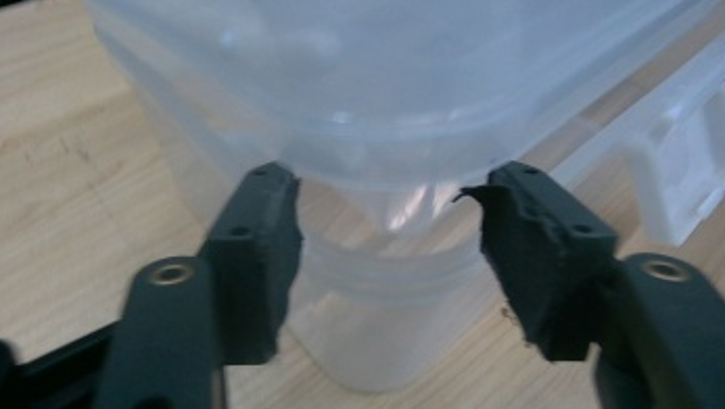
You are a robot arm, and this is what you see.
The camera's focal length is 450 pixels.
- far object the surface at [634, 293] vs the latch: latch
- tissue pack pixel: no tissue pack visible
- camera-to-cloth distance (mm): not in frame
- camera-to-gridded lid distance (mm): gridded lid not visible
